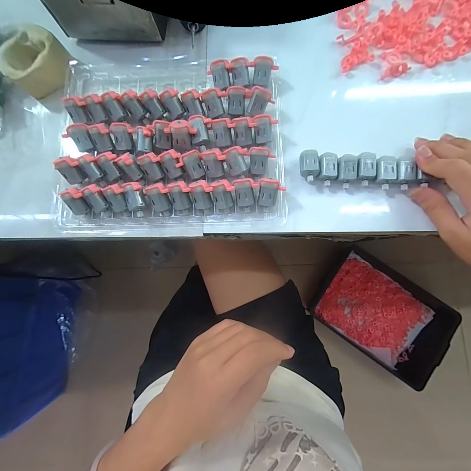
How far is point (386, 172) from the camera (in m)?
0.224
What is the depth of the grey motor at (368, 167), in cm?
23.1
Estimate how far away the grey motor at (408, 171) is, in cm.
22.8
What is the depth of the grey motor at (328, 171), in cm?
23.4
